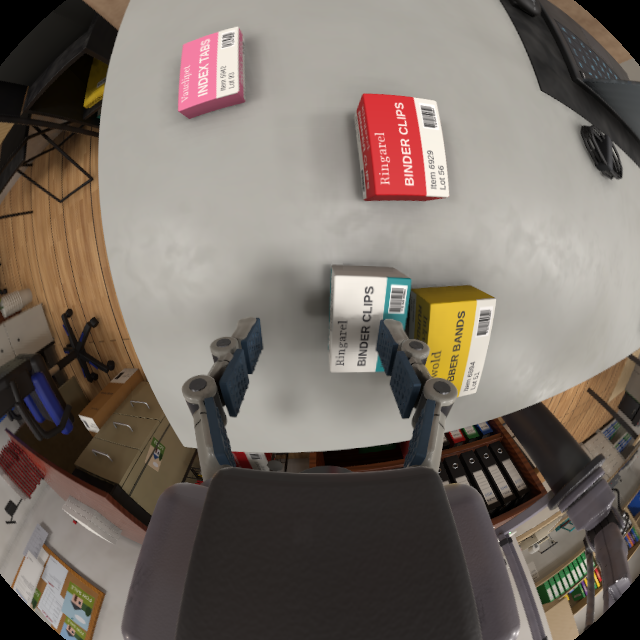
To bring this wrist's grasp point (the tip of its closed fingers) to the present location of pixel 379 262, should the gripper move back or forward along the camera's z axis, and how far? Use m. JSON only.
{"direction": "forward", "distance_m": 0.043}

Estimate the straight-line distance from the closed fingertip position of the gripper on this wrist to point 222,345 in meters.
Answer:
0.054

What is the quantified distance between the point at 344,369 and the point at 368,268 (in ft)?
0.243

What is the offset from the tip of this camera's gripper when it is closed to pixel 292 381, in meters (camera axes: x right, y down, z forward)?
(-0.026, 0.042, 0.084)

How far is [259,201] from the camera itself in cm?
16.4

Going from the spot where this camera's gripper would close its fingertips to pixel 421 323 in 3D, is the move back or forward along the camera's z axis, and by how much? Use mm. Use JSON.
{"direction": "forward", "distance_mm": 33}

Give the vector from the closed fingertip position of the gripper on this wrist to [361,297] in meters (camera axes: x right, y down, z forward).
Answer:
(0.026, -0.029, 0.012)

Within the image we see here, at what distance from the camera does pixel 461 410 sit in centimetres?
24.5

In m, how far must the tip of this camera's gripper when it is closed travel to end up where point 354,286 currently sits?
0.042

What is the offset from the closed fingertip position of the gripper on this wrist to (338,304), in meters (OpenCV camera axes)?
(0.012, -0.024, 0.014)

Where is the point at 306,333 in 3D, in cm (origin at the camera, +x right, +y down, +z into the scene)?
(-1.1, 1.1, 20.5)

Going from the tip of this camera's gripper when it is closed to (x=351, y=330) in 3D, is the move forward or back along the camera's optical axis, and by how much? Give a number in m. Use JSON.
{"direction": "forward", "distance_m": 0.021}

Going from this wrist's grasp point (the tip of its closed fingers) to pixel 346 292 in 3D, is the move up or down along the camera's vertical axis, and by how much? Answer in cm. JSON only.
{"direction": "up", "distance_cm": 3.2}

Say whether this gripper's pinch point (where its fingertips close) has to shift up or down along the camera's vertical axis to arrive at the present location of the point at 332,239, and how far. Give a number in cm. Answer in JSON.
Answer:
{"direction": "up", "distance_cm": 7.4}

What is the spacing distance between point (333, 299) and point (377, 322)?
3.3 centimetres

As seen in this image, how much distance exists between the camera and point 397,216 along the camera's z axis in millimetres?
169

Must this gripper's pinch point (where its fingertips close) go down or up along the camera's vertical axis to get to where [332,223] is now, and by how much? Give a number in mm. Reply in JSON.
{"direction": "up", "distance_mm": 86}

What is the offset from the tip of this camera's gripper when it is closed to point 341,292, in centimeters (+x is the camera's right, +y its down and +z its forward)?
(1.3, -3.2, 1.1)

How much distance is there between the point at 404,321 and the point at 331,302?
5.1cm

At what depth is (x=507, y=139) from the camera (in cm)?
13.4
